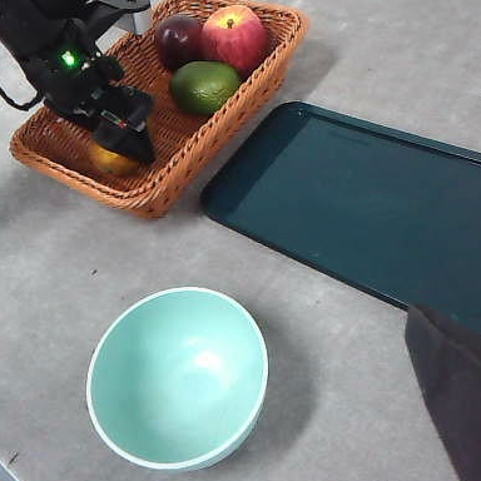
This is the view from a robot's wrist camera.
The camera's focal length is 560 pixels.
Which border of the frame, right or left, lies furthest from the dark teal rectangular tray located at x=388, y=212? left
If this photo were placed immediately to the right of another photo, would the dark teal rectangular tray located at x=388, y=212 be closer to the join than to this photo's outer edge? no
